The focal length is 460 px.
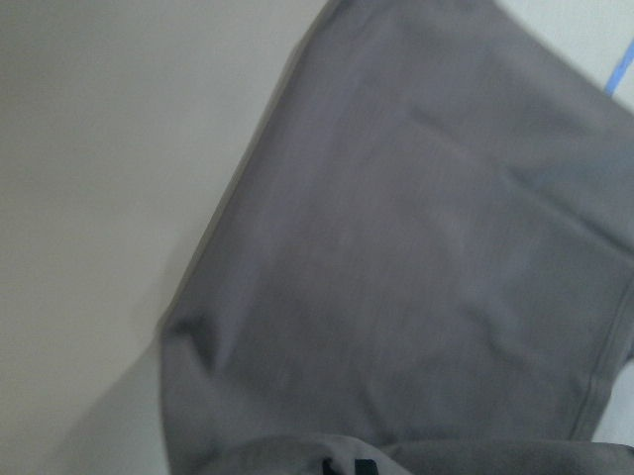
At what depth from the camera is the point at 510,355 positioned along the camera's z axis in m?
0.342

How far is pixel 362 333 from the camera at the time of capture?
0.301 m

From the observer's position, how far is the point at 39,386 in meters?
0.242

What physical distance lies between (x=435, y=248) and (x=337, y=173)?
8.7 centimetres

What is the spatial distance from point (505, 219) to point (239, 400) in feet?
0.726

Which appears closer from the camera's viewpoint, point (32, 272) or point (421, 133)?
point (32, 272)

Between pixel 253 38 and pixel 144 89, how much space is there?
0.069 m

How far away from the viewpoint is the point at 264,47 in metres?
0.270

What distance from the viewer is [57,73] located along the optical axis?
0.775ft

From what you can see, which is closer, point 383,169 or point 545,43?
point 383,169

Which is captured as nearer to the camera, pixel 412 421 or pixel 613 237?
pixel 412 421

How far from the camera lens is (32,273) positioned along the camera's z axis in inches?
9.36

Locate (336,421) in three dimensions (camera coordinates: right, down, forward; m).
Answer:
(0.012, 0.117, 0.298)

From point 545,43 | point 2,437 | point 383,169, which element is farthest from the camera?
point 545,43

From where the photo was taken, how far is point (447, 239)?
0.319 m

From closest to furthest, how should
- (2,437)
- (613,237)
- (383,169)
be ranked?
(2,437) → (383,169) → (613,237)

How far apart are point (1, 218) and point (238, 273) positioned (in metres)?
0.124

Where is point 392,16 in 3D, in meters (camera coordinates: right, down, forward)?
(0.048, -0.143, 0.294)

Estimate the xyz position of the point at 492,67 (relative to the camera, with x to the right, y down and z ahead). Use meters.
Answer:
(0.123, -0.121, 0.322)

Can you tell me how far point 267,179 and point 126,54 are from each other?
0.101 meters

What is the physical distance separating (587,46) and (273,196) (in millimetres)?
273

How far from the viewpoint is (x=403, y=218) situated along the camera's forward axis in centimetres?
30.6

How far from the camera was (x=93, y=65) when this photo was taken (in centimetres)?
24.1
